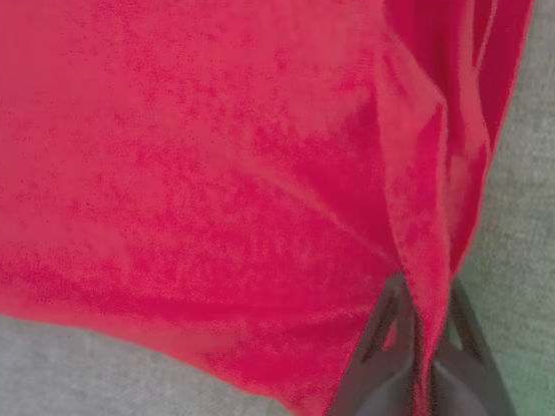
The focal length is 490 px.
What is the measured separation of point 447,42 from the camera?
81 mm

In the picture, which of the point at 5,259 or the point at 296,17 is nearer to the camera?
the point at 296,17

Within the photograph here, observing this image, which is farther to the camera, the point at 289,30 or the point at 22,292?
the point at 22,292

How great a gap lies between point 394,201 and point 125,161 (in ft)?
0.199

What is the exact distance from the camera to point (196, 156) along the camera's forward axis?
0.360 ft

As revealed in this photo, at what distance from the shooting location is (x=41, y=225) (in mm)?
128

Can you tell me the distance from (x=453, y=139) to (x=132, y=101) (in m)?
0.070

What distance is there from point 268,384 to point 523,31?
8.4 centimetres

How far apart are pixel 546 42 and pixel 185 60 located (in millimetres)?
72

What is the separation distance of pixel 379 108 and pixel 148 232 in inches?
2.25

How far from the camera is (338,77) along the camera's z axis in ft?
0.303

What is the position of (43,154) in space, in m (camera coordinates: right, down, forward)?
(-0.051, -0.012, 0.127)

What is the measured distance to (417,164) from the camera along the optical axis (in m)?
0.085

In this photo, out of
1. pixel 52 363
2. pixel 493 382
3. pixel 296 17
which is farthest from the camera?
pixel 52 363

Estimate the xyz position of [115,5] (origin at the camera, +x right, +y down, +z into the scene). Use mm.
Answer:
(-33, -43, 115)

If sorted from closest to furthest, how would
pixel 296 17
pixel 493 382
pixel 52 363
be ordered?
pixel 493 382 → pixel 296 17 → pixel 52 363

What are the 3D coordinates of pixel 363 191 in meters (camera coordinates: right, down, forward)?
(0.016, -0.003, 0.092)

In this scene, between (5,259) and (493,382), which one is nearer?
(493,382)

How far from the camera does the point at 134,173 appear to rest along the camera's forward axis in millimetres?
116

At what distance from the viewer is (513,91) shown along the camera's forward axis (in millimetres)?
81

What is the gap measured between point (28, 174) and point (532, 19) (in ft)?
0.373

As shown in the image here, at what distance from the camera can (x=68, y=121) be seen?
0.405 ft

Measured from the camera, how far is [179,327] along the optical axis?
112 mm
